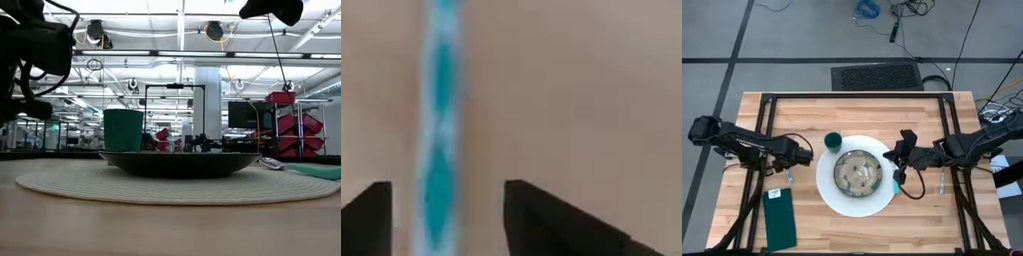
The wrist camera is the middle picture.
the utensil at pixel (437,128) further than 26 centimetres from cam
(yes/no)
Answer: No.
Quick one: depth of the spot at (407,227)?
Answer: 13.8 centimetres.
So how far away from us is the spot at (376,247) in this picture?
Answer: 7.7 centimetres.
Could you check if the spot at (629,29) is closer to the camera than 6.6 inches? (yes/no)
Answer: Yes.
